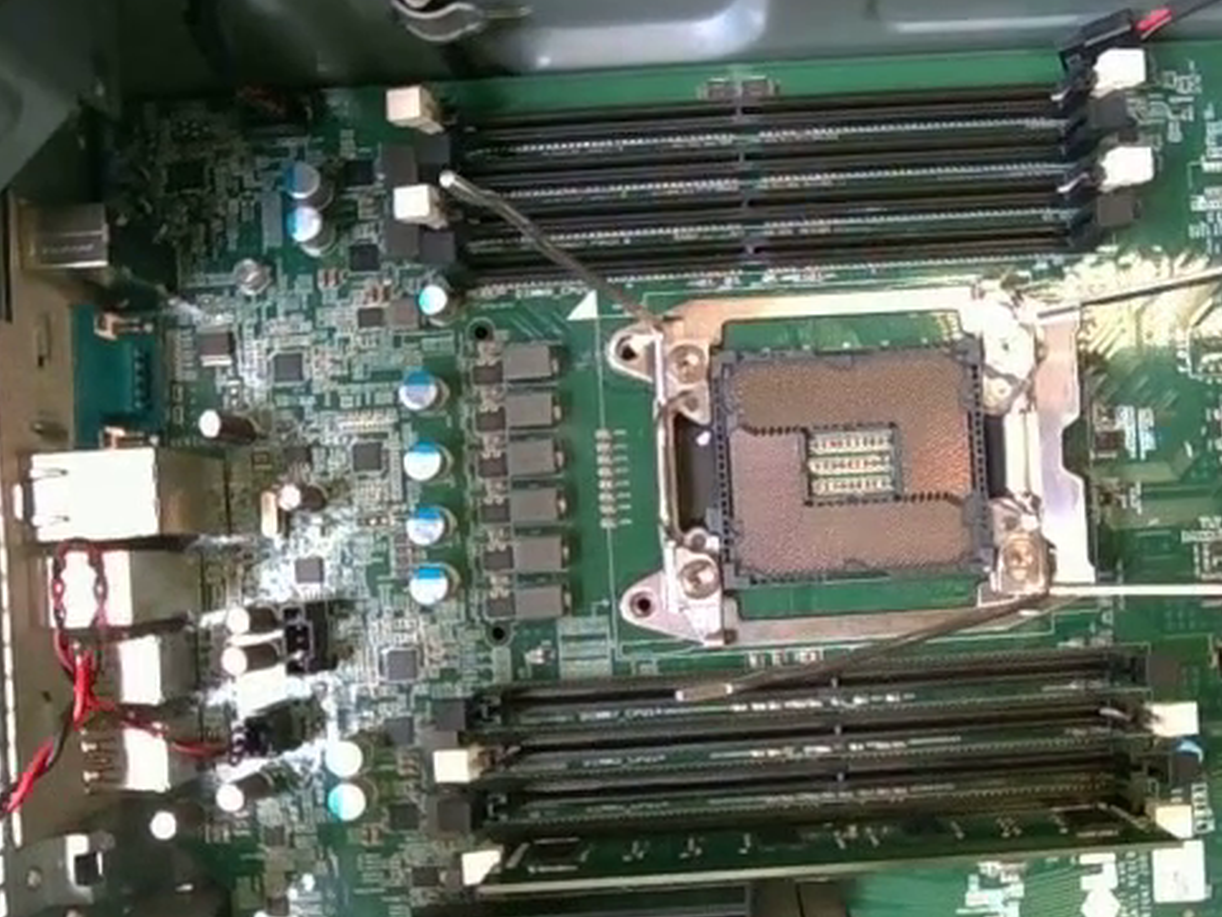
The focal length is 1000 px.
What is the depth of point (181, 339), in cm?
22.1
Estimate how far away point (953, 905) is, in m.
0.221
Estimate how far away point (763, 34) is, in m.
0.215
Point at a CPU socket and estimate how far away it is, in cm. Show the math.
Position in the image: (908, 458)
Edges: (656, 477), (1061, 451)
Size in the image = √((1061 − 656)² + (477 − 451)²) = 406 px
Actual size ≈ 8.6 cm
Depth = focal length × actual size ÷ size in the image = 1000 × 8.6 ÷ 406 = 21.2 cm
